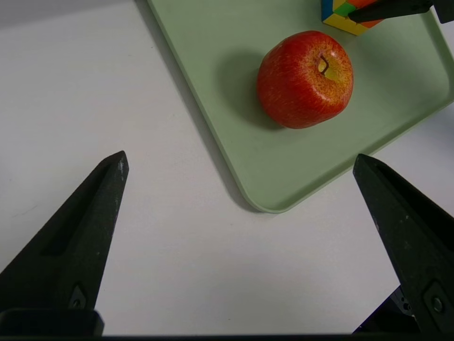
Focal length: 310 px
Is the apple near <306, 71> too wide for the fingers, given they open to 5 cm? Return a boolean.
true
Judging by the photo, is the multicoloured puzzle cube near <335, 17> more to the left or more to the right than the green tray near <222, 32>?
right
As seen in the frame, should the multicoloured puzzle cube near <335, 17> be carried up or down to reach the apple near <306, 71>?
down
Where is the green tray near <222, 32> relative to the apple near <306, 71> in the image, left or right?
left
